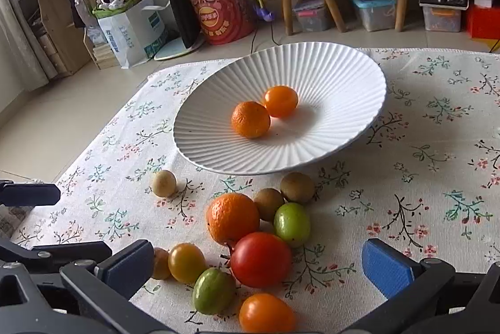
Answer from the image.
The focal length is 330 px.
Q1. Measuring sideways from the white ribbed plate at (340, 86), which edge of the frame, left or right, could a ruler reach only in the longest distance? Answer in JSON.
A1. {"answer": "left"}

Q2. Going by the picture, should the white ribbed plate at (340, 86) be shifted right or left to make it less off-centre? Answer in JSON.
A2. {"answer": "left"}

